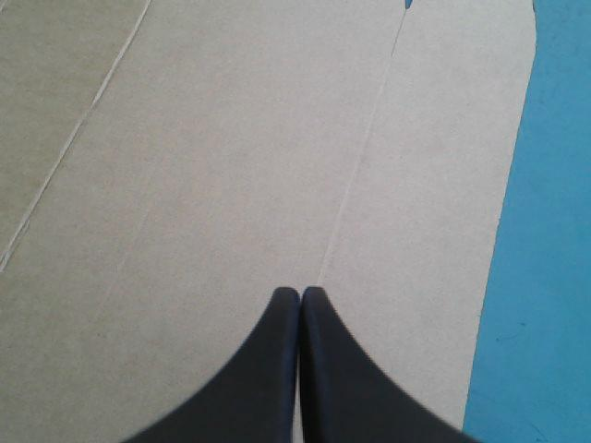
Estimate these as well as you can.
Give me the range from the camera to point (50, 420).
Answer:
The camera is separated from point (50, 420) by 25 centimetres.
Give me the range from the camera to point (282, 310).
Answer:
The camera is separated from point (282, 310) by 10 centimetres.
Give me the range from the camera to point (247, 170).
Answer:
The camera is separated from point (247, 170) by 30 centimetres.
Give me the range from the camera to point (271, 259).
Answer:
The camera is separated from point (271, 259) by 29 centimetres.
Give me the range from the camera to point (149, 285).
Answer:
The camera is separated from point (149, 285) by 28 centimetres.
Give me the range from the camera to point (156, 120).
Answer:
The camera is separated from point (156, 120) by 31 centimetres.
